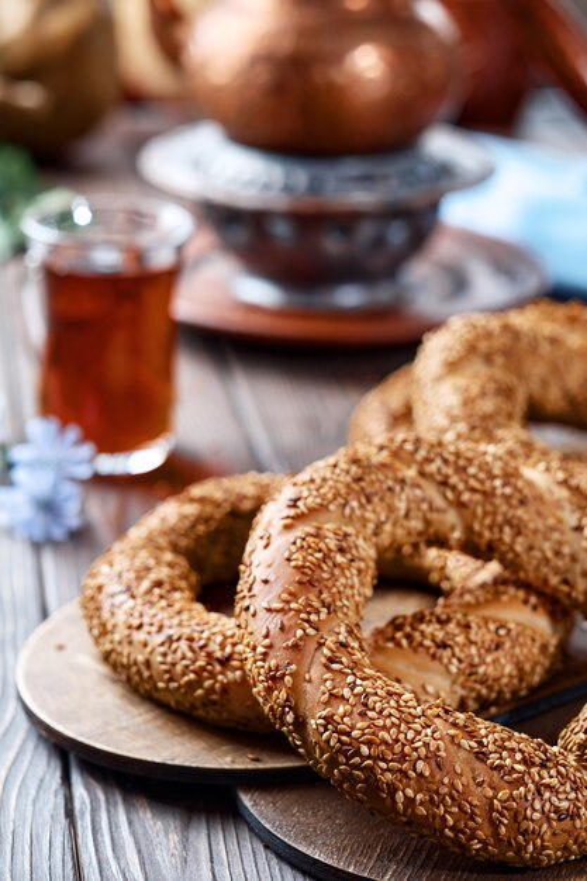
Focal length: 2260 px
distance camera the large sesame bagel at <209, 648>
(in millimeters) 688 millimetres
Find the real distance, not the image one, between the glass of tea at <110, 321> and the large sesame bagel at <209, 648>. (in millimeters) 192 millimetres
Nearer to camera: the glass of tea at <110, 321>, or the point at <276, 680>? the point at <276, 680>
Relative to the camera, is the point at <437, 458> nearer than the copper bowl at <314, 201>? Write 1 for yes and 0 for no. 1
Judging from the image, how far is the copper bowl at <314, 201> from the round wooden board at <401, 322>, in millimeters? 67 millimetres
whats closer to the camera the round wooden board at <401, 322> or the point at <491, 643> the point at <491, 643>
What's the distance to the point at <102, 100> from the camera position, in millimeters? 1193 millimetres
